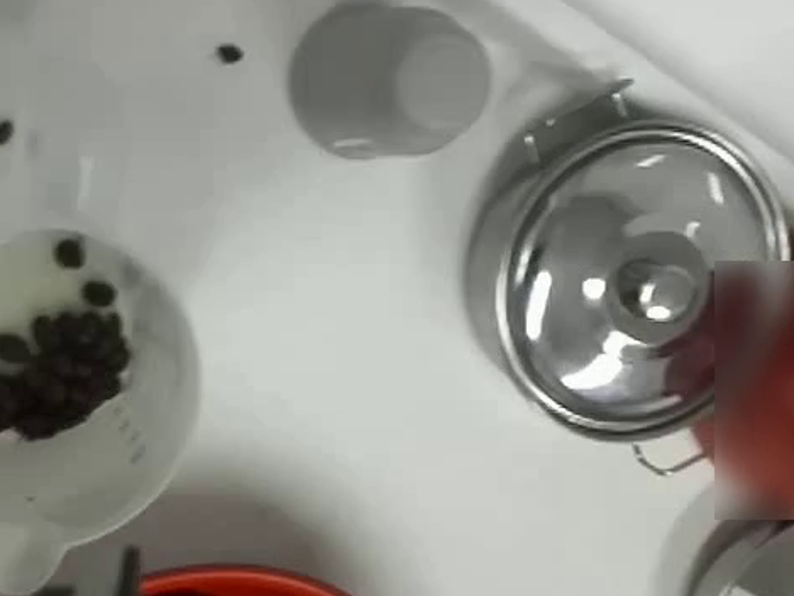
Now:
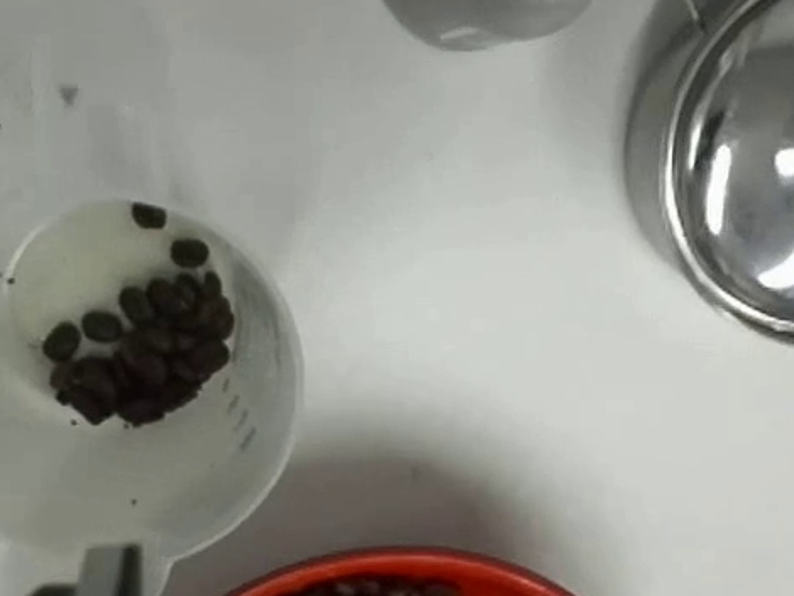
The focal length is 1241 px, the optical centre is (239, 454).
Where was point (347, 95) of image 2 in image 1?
[250, 181]
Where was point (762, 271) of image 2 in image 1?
[565, 374]
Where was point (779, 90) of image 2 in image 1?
[589, 231]
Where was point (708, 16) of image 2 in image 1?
[545, 161]
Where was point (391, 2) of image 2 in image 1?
[297, 109]
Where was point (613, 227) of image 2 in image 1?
[451, 323]
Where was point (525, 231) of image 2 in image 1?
[381, 315]
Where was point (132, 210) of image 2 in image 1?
[57, 249]
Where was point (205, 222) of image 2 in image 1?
[117, 269]
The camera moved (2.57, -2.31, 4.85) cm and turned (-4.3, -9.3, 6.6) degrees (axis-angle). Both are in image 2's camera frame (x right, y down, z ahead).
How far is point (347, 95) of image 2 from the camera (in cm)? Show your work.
Same point in image 1: (250, 181)
Lens distortion: small
Without the rotation = (250, 181) rotated by (4.3, 9.3, -6.6) degrees = (417, 66)
Disparity in x = 417 - 347 = 70 px
Pixels from centre = 417 - 239 = 178 px
Depth = (focal length × move right - pixels from centre × move ahead) / disparity = (1241 × 2.57 - 178 × 4.85) / 70 = (3189.37 - 863.3) / 70 = 2326.07 / 70 = 33.2 cm
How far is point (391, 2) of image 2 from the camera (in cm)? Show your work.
Same point in image 1: (297, 109)
Lens distortion: small
Without the rotation = (297, 109) rotated by (4.3, 9.3, -6.6) degrees = (458, -18)
Disparity in x = 458 - 391 = 67 px
Pixels from centre = 458 - 239 = 219 px
Depth = (focal length × move right - pixels from centre × move ahead) / disparity = (1241 × 2.57 - 219 × 4.85) / 67 = (3189.37 - 1062.15) / 67 = 2127.22 / 67 = 31.7 cm
